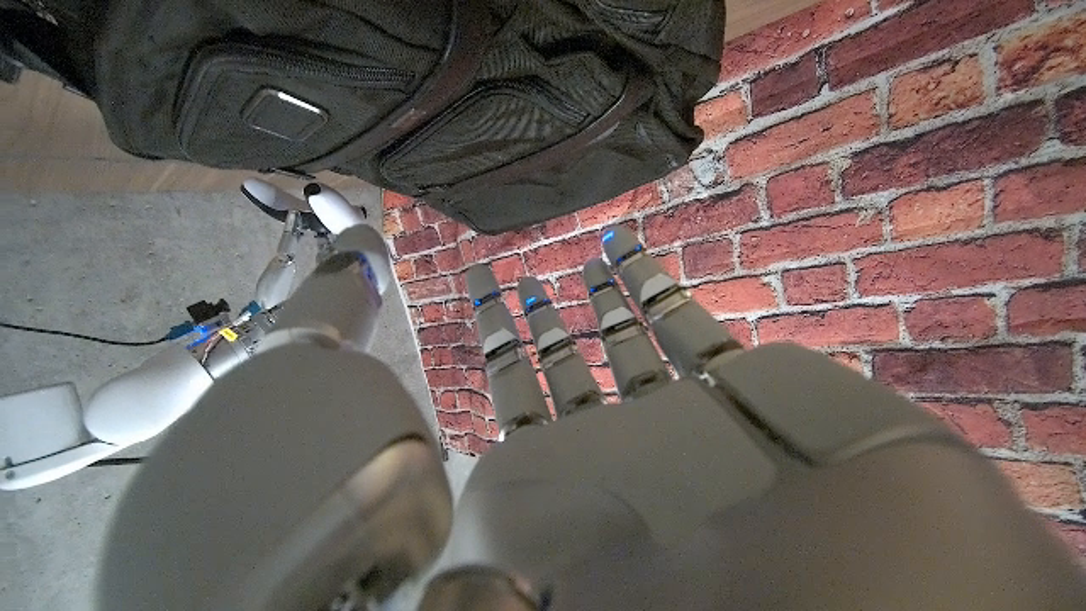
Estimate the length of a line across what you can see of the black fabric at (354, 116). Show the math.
Real size: about 42.8 cm
Opposite edges: (104, 116), (691, 116)
Size in the image = 691 - 104 = 587 px
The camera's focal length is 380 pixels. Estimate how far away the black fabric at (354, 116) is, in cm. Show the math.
Distance from the camera = focal length * real size / size in the image = 380 * 42.8 / 587 = 27.7 cm
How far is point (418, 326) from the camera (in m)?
1.256
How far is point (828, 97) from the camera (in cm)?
53.7
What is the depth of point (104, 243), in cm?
75.3
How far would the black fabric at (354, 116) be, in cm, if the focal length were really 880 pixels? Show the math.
Distance from the camera = focal length * real size / size in the image = 880 * 42.8 / 587 = 64.2 cm
